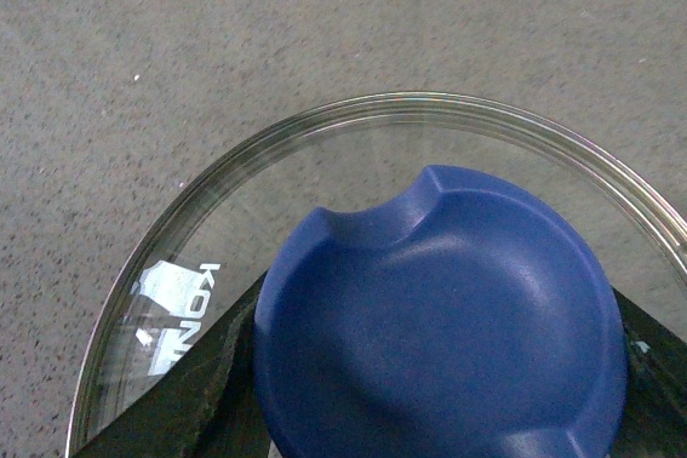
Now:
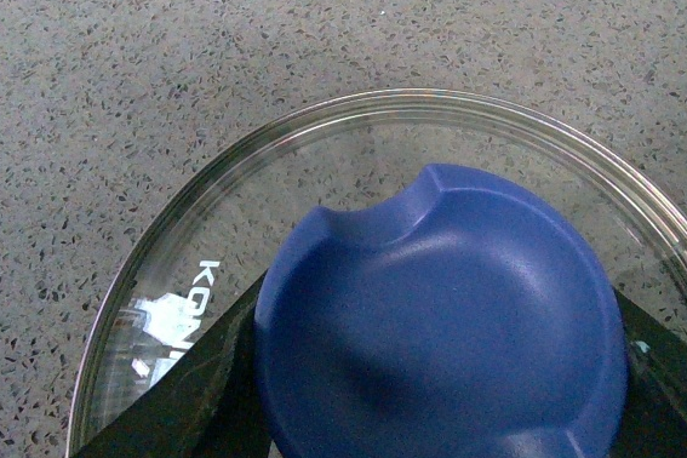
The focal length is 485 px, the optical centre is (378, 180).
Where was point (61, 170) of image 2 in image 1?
hidden
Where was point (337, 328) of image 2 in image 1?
moved
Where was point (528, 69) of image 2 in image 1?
hidden
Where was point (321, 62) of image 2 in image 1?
hidden
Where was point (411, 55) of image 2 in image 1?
hidden
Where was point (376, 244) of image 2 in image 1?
moved
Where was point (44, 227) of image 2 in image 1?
hidden
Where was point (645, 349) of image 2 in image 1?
on the gripper
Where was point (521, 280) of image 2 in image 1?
moved
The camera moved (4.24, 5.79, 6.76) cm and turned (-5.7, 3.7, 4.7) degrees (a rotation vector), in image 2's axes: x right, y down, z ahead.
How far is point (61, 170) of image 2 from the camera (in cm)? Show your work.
Same point in image 1: hidden, so can't triangulate
Depth by eye ≈ 15.6 cm
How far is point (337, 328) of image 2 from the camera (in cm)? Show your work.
Same point in image 1: it moved, so can't triangulate
Depth by eye ≈ 8.3 cm
